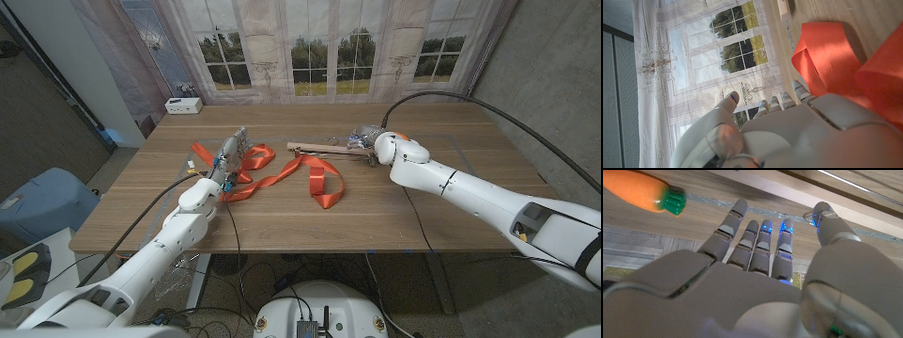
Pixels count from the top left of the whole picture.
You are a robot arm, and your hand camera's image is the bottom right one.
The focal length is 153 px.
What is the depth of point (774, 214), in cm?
25.9
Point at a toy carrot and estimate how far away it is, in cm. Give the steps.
Position in the image: (639, 190)
Endpoints: (634, 205), (645, 174)
Size in pixels = √((645 − 634)² + (205 − 174)²) = 33 px
Real size ≈ 3.8 cm
Distance = focal length × real size ÷ size in pixels = 153 × 3.8 ÷ 33 = 17.6 cm
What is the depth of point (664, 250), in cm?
43.7
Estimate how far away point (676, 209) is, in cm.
20.8
